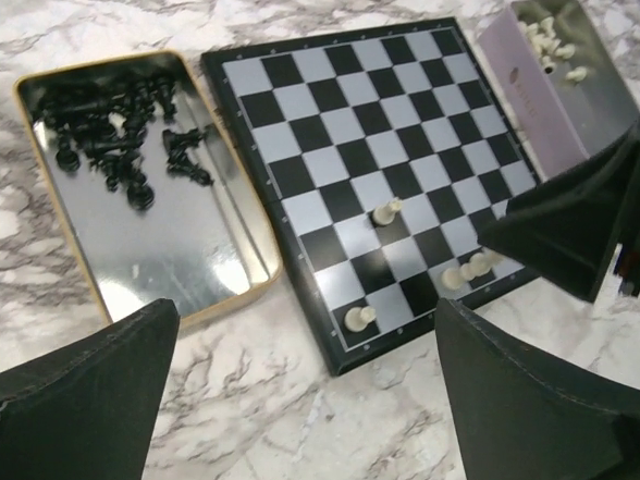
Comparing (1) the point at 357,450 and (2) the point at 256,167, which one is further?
(2) the point at 256,167

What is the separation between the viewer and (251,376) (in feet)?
1.118

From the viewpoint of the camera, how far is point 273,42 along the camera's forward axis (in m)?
0.420

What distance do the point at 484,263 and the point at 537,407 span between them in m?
0.343

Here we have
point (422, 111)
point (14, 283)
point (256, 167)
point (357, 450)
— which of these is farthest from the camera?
point (422, 111)

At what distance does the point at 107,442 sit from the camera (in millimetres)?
100

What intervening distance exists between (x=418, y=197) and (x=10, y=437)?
0.375 m

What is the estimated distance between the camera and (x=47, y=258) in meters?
0.325

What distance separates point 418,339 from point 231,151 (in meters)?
0.215

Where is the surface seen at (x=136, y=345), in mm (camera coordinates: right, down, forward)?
(-45, 26, 116)

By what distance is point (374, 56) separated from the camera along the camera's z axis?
45.1cm

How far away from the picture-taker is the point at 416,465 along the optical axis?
1.171ft

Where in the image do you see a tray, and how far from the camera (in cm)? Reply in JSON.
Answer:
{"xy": [179, 245], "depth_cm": 35.2}

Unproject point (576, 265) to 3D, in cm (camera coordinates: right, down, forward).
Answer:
(14.9, 1.5, 27.0)

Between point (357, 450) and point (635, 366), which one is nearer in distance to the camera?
point (357, 450)

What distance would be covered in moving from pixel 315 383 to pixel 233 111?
22.5 centimetres

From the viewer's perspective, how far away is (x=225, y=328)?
0.347 meters

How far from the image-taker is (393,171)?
1.362 feet
